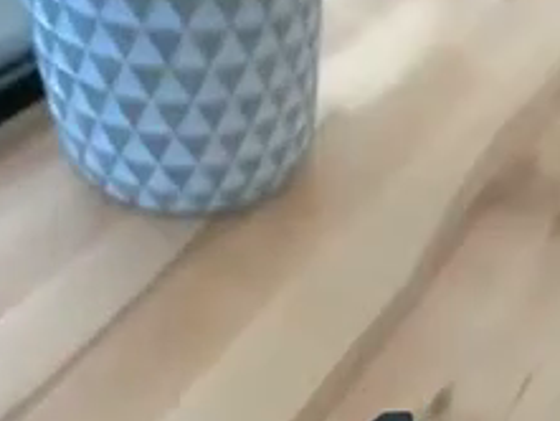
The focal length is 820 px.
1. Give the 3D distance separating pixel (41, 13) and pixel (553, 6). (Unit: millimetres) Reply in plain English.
~380 mm
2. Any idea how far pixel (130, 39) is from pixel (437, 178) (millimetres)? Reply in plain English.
They're about 179 mm apart.
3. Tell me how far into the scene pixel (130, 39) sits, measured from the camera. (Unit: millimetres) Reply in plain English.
The camera is 361 mm from pixel (130, 39).
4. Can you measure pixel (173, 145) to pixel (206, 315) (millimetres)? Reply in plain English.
Approximately 78 mm.
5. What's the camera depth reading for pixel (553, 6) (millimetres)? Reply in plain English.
It's about 604 mm away.
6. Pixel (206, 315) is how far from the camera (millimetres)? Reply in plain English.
Looks like 381 mm.
